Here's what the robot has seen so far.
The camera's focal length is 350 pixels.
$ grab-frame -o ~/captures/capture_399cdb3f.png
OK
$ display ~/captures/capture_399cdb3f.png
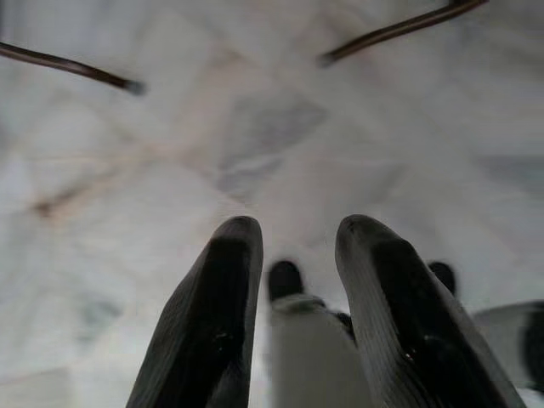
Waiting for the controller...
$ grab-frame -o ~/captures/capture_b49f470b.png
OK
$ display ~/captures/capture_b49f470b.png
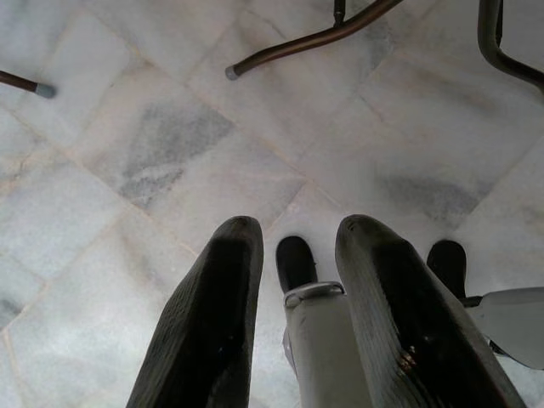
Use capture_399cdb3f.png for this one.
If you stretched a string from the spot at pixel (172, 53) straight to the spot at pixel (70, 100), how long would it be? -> 24.8cm
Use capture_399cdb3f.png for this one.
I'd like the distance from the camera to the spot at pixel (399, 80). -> 74.5cm
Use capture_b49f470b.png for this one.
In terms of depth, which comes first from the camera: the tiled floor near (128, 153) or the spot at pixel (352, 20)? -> the spot at pixel (352, 20)
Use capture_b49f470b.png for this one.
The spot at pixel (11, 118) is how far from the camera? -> 71.8cm
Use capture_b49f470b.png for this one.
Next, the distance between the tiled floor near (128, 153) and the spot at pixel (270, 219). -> 31.9cm
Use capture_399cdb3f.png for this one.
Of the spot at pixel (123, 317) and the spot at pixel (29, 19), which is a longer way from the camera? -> the spot at pixel (29, 19)
